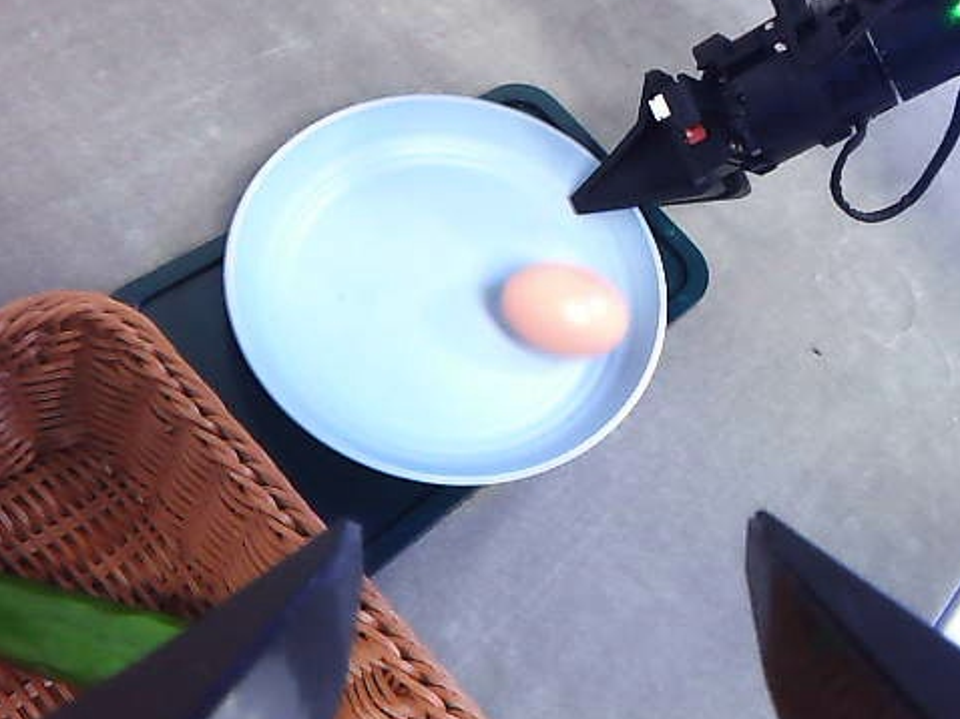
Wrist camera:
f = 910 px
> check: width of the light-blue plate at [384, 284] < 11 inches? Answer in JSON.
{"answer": true}
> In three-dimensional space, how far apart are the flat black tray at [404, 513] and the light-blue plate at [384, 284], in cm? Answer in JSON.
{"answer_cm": 11}
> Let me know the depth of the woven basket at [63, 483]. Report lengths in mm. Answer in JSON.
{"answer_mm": 354}
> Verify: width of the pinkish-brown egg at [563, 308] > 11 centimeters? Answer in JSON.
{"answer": false}
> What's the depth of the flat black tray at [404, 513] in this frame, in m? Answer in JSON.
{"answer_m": 0.39}
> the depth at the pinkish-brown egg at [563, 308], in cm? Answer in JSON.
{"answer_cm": 43}
